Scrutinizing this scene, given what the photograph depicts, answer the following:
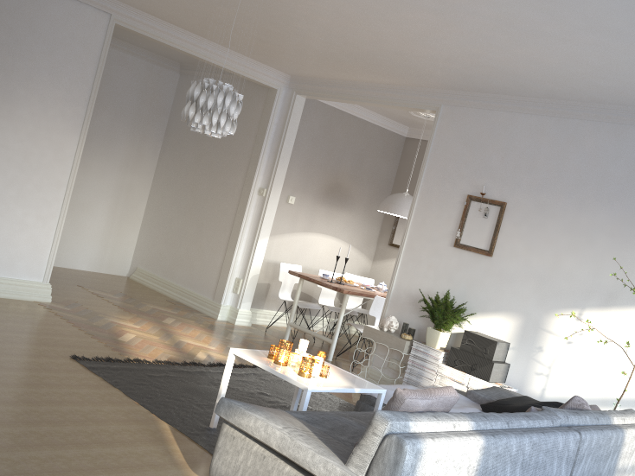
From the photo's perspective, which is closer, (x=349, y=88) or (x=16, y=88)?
(x=16, y=88)

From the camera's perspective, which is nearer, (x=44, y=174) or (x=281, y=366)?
(x=281, y=366)

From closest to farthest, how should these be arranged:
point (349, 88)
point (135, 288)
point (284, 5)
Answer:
point (284, 5) < point (349, 88) < point (135, 288)

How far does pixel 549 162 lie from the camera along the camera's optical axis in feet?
20.0

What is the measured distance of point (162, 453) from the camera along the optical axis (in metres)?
4.05

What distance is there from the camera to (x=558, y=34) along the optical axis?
173 inches

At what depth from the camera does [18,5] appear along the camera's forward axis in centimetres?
640

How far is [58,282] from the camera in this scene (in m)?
8.24

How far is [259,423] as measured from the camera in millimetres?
3393

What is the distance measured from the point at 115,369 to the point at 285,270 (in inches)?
134

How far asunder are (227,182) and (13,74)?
283 centimetres

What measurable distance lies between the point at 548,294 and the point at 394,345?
138 cm

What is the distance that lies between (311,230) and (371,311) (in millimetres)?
1927

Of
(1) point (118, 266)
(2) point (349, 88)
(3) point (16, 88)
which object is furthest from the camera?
(1) point (118, 266)

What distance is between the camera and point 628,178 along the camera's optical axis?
5.63 m

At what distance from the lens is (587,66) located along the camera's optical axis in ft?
16.0

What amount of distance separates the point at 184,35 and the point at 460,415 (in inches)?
207

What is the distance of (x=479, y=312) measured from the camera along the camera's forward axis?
20.8 ft

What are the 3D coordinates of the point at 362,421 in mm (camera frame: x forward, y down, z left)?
(3971, 952, -236)

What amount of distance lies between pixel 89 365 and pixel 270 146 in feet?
12.6

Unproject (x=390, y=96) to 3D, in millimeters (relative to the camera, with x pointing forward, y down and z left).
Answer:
(7388, -1368, -706)

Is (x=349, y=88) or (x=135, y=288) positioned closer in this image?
(x=349, y=88)

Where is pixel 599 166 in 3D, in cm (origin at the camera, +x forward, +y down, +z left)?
(580, -55, -215)
